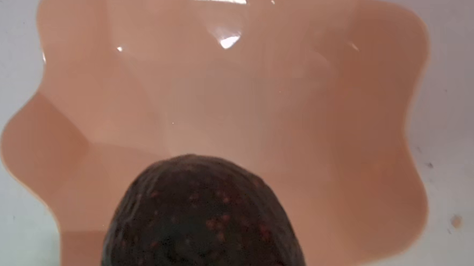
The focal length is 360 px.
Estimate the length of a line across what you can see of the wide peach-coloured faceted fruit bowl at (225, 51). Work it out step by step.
True size ≈ 24.1 cm
Edges: (20, 109), (418, 77)
Size in the image = √((418 - 20)² + (109 - 77)²) = 399 px
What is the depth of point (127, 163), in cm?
25.7
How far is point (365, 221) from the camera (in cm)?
19.5
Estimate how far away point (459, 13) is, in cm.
26.5
